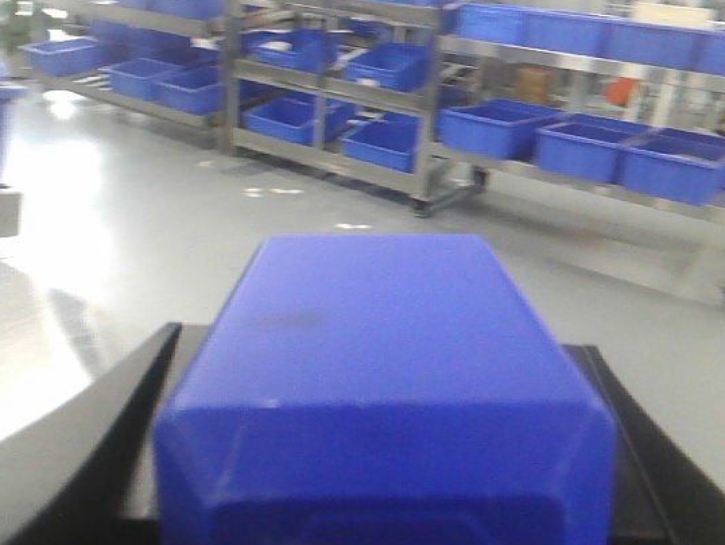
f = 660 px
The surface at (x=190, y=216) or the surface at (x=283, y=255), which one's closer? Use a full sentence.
Checking the surface at (x=283, y=255) against the surface at (x=190, y=216), the one with less depth is the surface at (x=283, y=255).
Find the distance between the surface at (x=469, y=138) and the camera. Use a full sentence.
From the lens, the surface at (x=469, y=138) is about 2.950 metres away.
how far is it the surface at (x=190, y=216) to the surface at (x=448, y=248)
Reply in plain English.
Straight-line distance, the surface at (x=190, y=216) to the surface at (x=448, y=248): 3.022 metres.
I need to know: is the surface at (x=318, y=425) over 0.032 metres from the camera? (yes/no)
yes
